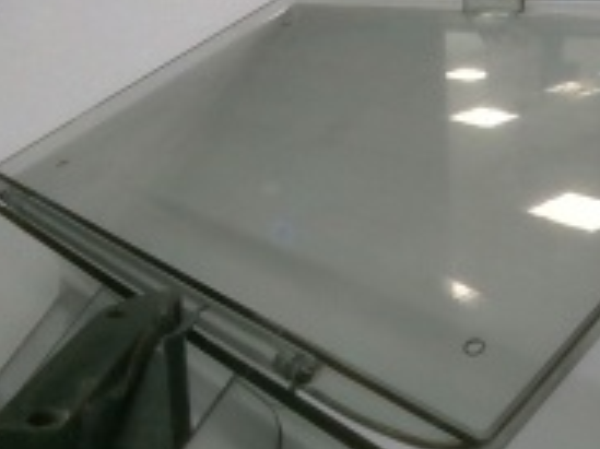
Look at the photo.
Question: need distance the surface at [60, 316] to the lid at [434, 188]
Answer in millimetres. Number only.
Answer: 125

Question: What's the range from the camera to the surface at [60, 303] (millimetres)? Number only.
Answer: 228

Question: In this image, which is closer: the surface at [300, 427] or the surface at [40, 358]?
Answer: surface at [300, 427]

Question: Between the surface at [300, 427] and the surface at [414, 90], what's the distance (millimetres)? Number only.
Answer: 100

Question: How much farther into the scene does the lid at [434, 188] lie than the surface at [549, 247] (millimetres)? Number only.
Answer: 35

